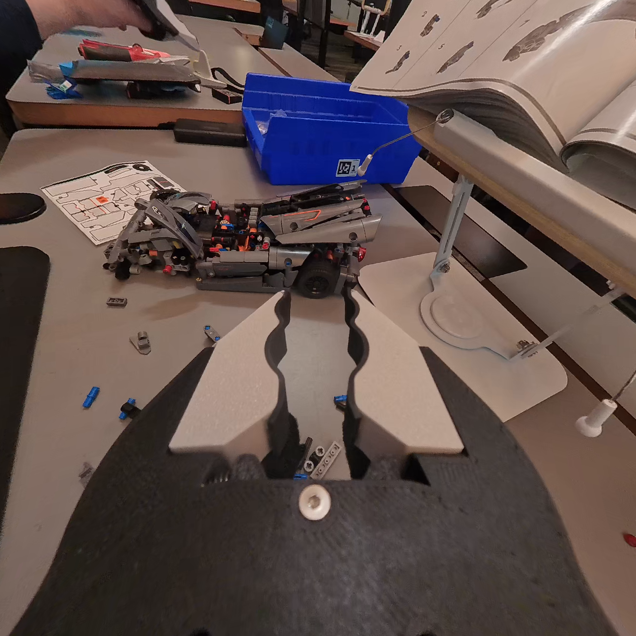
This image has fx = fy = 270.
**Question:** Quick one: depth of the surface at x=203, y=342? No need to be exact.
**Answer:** Roughly 260 millimeters

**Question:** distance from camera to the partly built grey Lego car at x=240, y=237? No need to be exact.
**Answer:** Roughly 307 millimeters

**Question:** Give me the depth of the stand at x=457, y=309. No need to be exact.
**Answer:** Roughly 324 millimeters

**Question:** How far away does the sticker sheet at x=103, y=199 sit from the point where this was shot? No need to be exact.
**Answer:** Roughly 365 millimeters

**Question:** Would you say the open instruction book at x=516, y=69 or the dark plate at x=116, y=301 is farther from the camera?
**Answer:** The dark plate

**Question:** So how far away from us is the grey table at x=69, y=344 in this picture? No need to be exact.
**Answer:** Roughly 238 millimeters

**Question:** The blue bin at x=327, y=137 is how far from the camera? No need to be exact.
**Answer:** Roughly 413 millimeters

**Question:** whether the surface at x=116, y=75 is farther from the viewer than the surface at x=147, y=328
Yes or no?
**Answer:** Yes

